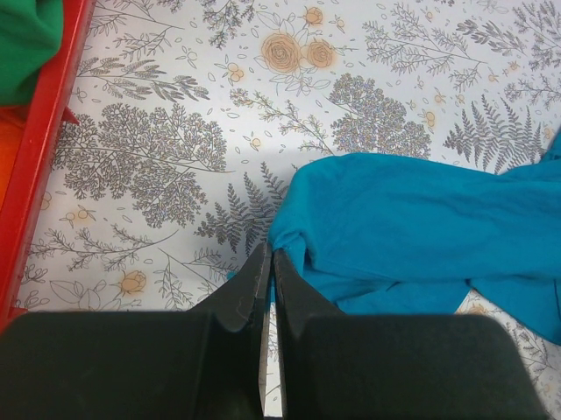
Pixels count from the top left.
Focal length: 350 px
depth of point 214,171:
30.4 centimetres
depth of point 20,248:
19.4 centimetres
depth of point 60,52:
20.1 centimetres
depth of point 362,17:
35.8 centimetres
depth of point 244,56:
31.8 centimetres
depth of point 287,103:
32.8 centimetres
